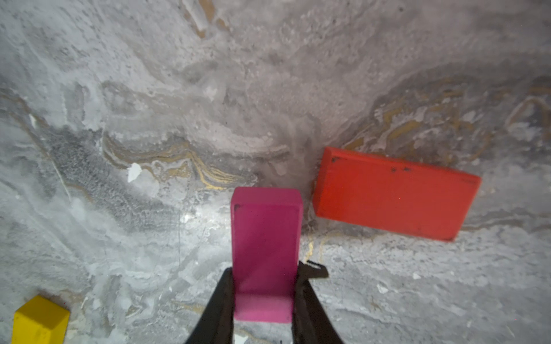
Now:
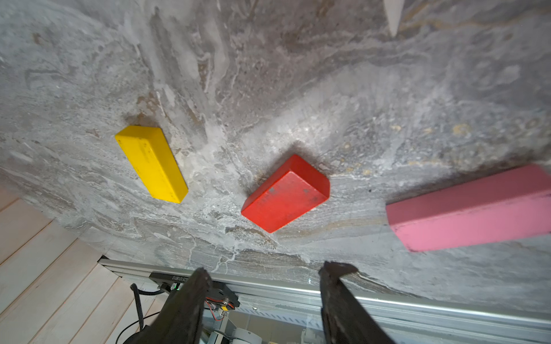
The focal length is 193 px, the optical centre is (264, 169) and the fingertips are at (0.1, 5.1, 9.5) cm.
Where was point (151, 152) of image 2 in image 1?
[45, 338]
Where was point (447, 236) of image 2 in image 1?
out of view
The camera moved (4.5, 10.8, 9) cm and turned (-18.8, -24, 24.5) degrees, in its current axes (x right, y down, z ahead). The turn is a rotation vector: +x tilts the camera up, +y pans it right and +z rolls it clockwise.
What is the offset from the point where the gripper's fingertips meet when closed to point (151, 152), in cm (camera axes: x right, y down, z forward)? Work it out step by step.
Match in image 1: (45, 338)
Lens distortion: small, but non-square pixels can throw off triangulation
Depth by eye: about 12.6 cm
Right of the camera = (x - centre x) * depth / focal length = (151 - 264) * 12.6 / 193 = -7.4 cm
Down from the camera = (y - centre y) * depth / focal length = (152 - 169) * 12.6 / 193 = -1.1 cm
From the fingertips = (right, down, depth) - fingertips = (-7.4, -1.1, 12.6) - (0.1, 5.1, 9.5) = (-7.5, -6.2, 3.1) cm
Between the fingers? no
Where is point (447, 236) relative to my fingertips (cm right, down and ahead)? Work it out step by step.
Match in image 1: out of view, so can't triangulate
Depth by eye: about 10.1 cm
Right of the camera: about 9.6 cm
Down from the camera: about 3.2 cm
From the fingertips = (right, down, depth) - fingertips = (9.6, 3.2, 10.1) - (0.1, 5.1, 9.5) = (9.5, -1.9, 0.6) cm
Between the fingers? no
